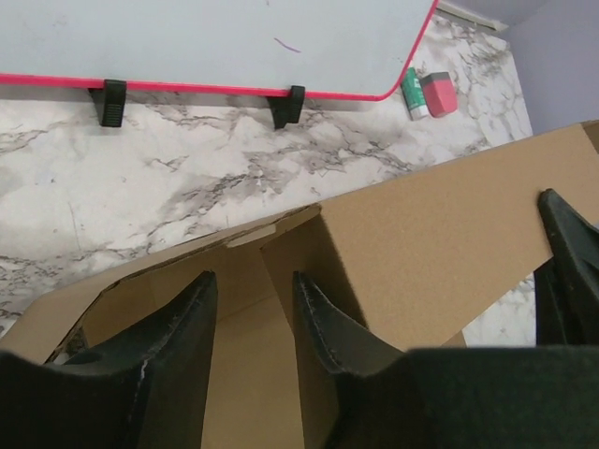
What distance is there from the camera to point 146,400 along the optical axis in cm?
5.9

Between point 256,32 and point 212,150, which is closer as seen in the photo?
point 256,32

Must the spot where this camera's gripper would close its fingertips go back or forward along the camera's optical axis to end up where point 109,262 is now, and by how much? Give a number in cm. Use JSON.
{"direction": "forward", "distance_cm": 10.7}

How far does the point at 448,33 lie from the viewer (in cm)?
60.5

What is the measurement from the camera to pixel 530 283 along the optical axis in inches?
24.04

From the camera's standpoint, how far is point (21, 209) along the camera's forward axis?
0.753 feet

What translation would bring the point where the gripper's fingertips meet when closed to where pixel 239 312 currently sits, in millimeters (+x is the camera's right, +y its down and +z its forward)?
(-30, 48, 165)

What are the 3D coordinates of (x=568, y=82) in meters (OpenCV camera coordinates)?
(0.450, -0.238, 0.706)

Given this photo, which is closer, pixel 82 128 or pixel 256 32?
pixel 82 128

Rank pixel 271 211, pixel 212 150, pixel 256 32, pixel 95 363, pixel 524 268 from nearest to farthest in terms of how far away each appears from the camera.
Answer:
1. pixel 95 363
2. pixel 524 268
3. pixel 256 32
4. pixel 212 150
5. pixel 271 211

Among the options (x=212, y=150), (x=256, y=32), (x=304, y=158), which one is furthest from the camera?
(x=304, y=158)

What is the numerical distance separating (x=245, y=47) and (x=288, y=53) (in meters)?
0.041

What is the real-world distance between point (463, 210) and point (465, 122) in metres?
0.463

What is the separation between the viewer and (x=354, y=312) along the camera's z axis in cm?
12.9

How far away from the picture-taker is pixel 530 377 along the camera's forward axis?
3.4 cm

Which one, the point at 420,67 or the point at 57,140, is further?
the point at 420,67

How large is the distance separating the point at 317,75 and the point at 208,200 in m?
0.145

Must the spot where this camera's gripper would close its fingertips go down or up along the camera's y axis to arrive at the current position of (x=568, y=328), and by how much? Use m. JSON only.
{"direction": "down", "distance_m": 0.030}

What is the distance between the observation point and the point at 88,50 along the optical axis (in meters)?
0.232

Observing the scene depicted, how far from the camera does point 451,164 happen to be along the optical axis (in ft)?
0.590

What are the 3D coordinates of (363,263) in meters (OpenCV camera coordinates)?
(0.020, 0.013, 0.132)

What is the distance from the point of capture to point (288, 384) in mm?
324

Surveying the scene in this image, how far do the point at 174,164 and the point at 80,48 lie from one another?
0.096m

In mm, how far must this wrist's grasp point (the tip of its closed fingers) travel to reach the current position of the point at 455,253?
79

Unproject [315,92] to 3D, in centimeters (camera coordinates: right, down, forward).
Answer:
(1.4, -11.7, 36.0)

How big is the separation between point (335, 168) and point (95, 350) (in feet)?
1.129

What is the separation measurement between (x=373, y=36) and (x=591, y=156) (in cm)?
19.3
